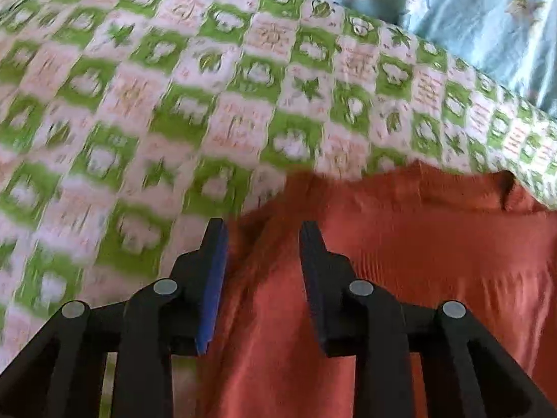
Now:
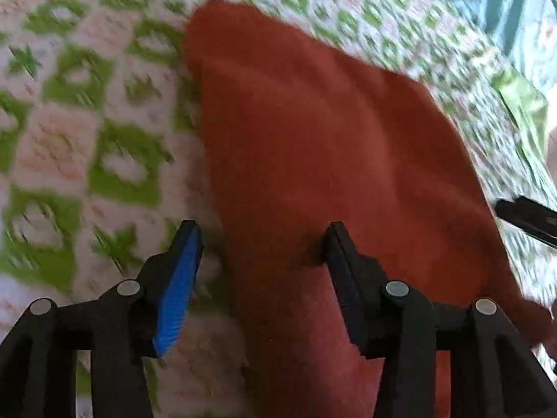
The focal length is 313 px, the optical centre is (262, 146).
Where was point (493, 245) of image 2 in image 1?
moved
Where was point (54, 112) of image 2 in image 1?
out of view
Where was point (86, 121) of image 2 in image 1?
out of view
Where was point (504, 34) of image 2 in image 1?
out of view
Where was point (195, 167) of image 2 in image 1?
out of view
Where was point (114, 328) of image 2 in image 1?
on the gripper
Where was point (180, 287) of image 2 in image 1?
on the gripper
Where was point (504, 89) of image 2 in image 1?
out of view
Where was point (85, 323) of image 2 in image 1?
on the gripper
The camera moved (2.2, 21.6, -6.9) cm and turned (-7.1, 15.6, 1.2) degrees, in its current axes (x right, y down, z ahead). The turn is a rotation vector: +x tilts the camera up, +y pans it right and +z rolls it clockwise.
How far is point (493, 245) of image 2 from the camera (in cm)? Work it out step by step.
In image 1: it moved, so can't triangulate
Depth ≈ 15.4 cm
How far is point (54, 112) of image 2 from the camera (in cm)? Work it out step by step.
In image 1: out of view, so can't triangulate
Depth ≈ 14.5 cm
